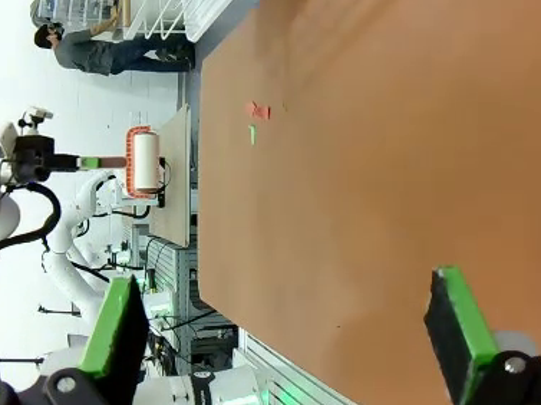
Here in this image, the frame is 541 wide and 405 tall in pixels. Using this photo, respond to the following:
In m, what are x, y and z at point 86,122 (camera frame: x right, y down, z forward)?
(-1.329, -0.555, 3.561)

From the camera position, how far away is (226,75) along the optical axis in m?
1.207

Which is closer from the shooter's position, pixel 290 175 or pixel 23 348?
pixel 290 175

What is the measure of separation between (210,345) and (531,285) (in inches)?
79.06

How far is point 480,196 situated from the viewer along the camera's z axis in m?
0.407

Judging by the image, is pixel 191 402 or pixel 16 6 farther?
pixel 16 6

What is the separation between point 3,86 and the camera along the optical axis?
3.333 meters

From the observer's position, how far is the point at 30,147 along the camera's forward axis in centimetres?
95.0

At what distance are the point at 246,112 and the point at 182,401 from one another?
2.091ft

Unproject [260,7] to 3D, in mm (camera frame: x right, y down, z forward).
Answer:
(-23, -394, 1005)

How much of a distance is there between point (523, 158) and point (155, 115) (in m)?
3.601

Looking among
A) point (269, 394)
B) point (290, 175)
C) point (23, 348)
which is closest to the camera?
point (290, 175)

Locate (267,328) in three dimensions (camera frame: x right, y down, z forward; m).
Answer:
(-0.006, 0.219, 0.889)

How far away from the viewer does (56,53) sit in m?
3.344

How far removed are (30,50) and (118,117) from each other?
830 millimetres

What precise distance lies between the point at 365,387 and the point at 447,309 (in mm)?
485

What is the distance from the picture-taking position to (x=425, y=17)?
0.480 m

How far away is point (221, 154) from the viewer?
1220 millimetres

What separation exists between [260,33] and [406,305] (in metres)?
0.678

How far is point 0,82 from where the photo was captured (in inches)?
130.88

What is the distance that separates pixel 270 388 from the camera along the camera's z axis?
947 mm

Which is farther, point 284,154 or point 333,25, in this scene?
point 284,154

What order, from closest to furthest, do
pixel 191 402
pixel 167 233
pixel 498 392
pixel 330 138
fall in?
pixel 498 392
pixel 330 138
pixel 191 402
pixel 167 233
